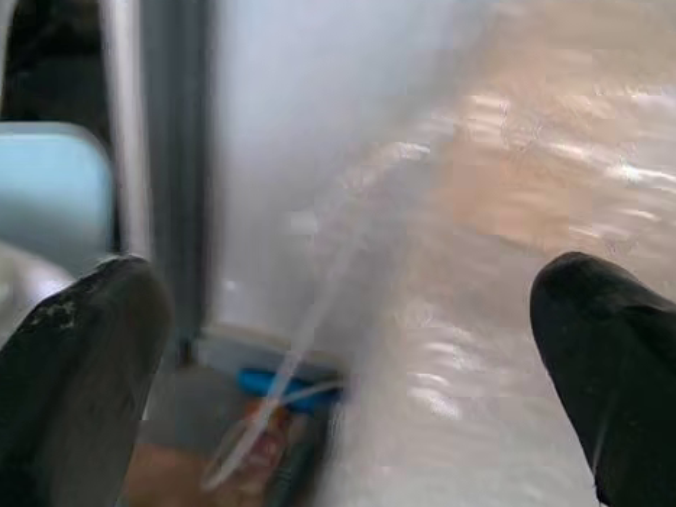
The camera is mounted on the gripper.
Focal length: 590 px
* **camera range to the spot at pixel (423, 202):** 190 millimeters
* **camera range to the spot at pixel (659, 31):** 165 millimeters
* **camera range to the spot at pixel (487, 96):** 173 millimeters
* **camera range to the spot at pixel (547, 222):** 171 millimeters
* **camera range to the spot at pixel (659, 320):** 76 millimeters
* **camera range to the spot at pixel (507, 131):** 170 millimeters
